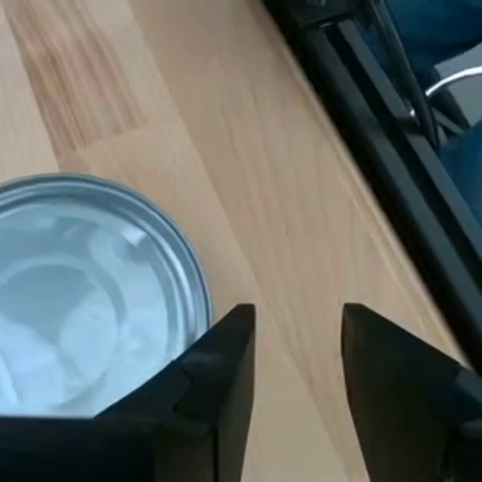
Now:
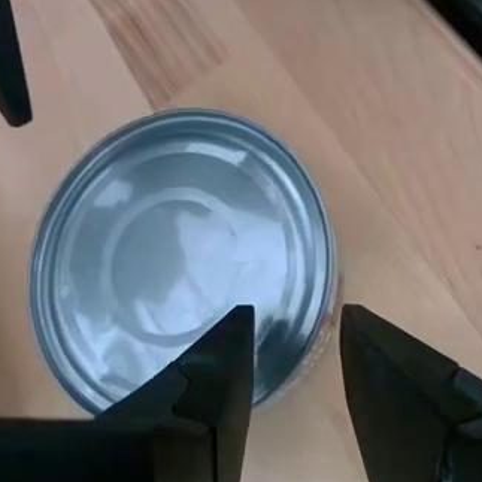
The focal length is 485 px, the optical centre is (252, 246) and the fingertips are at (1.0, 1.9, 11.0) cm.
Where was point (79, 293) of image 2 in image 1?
out of view
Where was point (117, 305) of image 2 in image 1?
out of view
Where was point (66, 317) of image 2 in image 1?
out of view
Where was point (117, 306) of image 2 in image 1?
out of view
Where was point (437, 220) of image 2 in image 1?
[309, 323]
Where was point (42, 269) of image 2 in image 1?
out of view
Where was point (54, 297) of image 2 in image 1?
out of view
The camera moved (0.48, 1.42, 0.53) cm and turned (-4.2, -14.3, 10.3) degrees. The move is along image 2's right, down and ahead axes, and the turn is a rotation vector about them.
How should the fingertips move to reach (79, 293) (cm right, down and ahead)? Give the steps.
Same point in image 1: out of view, so can't triangulate
Estimated depth: about 13.5 cm
Right of the camera = (x - centre x) * depth / focal length = (79 - 252) * 13.5 / 485 = -4.8 cm
Down from the camera = (y - centre y) * depth / focal length = (293 - 246) * 13.5 / 485 = 1.3 cm
From the fingertips = (right, down, depth) - fingertips = (-4.8, 1.3, 13.5) - (1.0, 1.9, 11.0) = (-5.8, -0.6, 2.5) cm
Between the fingers? no
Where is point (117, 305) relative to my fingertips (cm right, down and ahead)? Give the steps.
Same point in image 1: out of view, so can't triangulate
Estimated depth: about 13.4 cm
Right of the camera = (x - centre x) * depth / focal length = (117 - 252) * 13.4 / 485 = -3.7 cm
Down from the camera = (y - centre y) * depth / focal length = (305 - 246) * 13.4 / 485 = 1.6 cm
From the fingertips = (right, down, depth) - fingertips = (-3.7, 1.6, 13.4) - (1.0, 1.9, 11.0) = (-4.7, -0.3, 2.4) cm
Between the fingers? no
